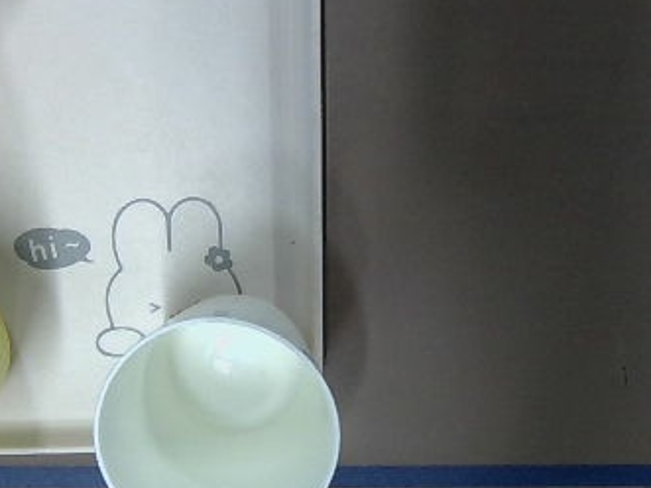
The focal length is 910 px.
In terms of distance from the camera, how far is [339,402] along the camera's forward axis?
372 mm

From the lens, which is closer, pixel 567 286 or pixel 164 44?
pixel 164 44

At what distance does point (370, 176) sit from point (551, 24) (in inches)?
3.49

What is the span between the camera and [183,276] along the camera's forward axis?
1.179 feet

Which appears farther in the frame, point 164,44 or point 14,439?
point 14,439

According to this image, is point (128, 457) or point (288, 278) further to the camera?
point (288, 278)

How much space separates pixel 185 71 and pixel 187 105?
0.040 ft

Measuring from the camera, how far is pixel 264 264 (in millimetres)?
359

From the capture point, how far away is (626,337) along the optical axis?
1.215ft

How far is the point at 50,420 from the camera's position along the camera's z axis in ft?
1.206

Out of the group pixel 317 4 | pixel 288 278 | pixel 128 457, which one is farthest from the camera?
pixel 288 278

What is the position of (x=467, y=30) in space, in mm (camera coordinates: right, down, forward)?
(53, -80, 348)

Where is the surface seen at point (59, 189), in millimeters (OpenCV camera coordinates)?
(-100, -20, 351)

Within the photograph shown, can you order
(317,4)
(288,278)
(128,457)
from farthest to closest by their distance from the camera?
(288,278)
(317,4)
(128,457)

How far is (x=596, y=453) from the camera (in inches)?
14.90

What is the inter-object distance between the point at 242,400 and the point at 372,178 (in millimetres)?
104

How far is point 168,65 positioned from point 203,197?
0.164 ft

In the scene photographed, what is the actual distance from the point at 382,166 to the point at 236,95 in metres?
0.061

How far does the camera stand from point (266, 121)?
34.9cm

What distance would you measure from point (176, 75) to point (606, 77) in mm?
164

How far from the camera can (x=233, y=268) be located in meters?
0.359

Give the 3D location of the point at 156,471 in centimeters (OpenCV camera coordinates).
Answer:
(-5.9, 8.0, 31.7)

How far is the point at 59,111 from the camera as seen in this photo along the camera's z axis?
0.347 m
